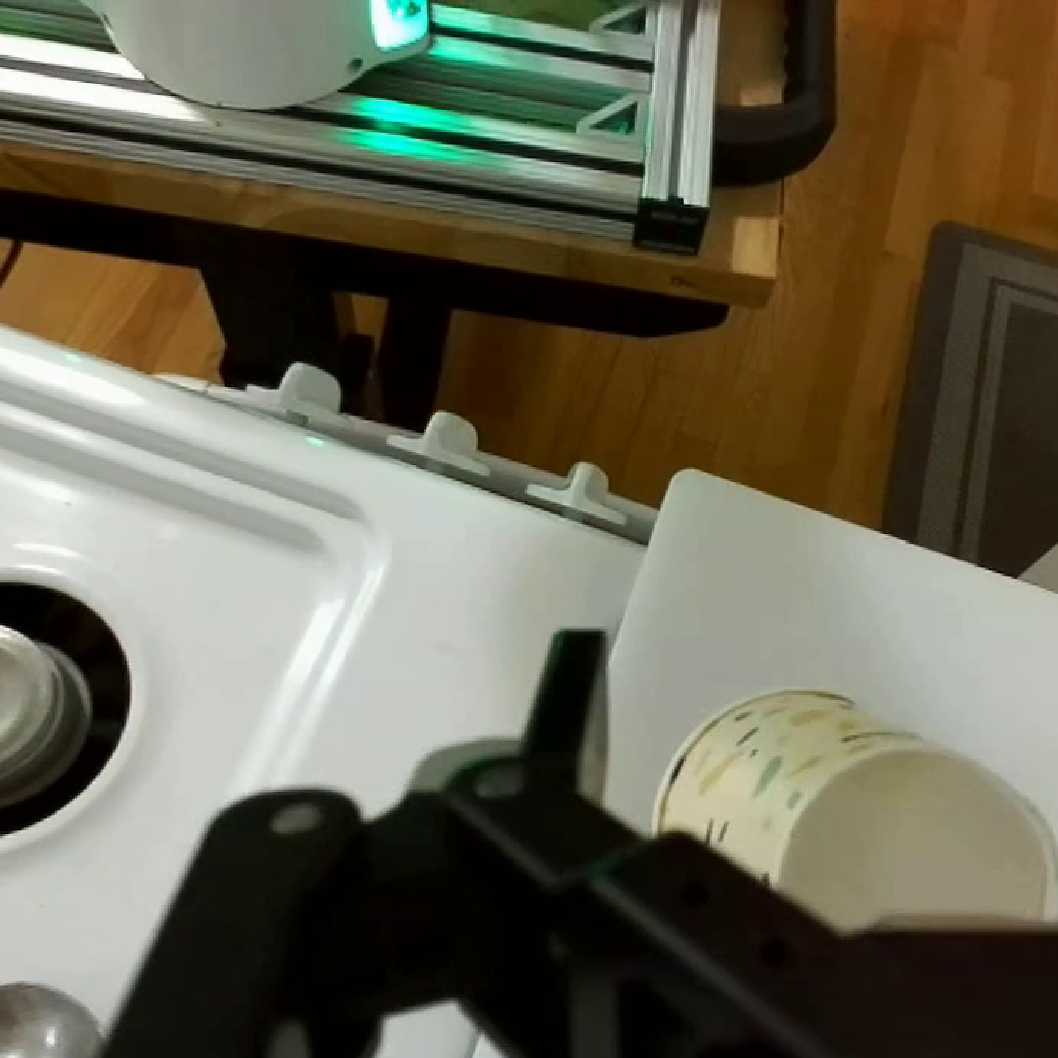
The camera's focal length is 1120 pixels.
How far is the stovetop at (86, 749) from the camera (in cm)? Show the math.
True size: about 22.9 cm
Edges: (9, 978), (206, 398)
Apparent size = sqrt((206 - 9)^2 + (978 - 398)^2) = 613 px
Distance = focal length * true size / apparent size = 1120 * 22.9 / 613 = 41.8 cm
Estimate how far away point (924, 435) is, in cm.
171.1
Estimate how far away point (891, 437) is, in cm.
171.1
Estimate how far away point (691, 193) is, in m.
0.61
